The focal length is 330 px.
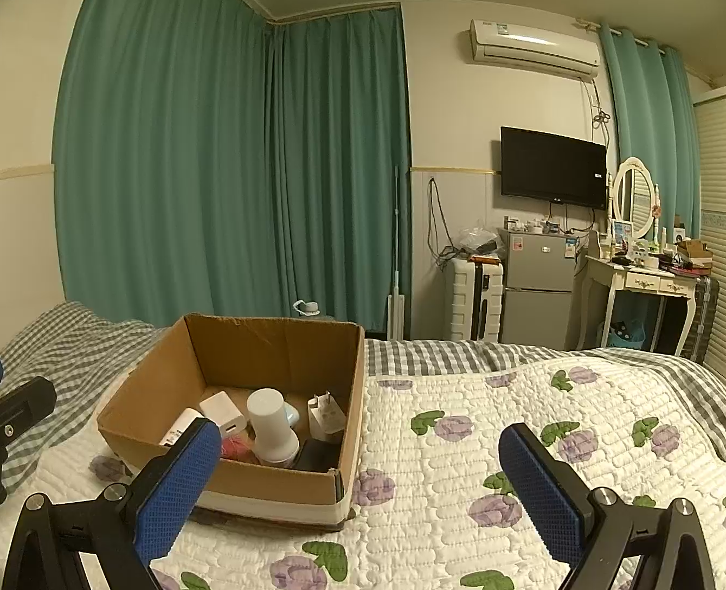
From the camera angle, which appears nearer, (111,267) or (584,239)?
(111,267)

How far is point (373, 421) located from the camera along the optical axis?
36.3 cm

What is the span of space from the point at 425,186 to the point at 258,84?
4.355 feet

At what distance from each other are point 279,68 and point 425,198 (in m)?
1.425

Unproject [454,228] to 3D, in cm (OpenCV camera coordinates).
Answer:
(56.5, -42.4, 201.4)

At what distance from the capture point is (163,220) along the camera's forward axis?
1214mm

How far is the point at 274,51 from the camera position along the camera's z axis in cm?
189.9

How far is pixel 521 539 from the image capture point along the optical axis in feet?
0.666

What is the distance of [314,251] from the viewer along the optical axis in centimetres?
228.3

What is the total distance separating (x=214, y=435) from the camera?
3.50 inches

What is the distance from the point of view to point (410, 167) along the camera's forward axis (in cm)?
200.9

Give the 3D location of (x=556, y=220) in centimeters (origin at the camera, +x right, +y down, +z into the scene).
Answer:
(121.0, -48.9, 182.1)

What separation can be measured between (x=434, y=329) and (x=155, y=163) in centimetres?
188.8

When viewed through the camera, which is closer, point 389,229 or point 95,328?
point 95,328

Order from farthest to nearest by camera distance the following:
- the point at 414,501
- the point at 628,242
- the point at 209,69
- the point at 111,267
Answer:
the point at 628,242, the point at 209,69, the point at 111,267, the point at 414,501

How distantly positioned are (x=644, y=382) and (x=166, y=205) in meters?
1.577

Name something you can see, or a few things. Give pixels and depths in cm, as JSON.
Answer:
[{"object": "bed", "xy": [469, 448], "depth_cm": 31.3}]

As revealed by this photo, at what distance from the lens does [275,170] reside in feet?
6.996
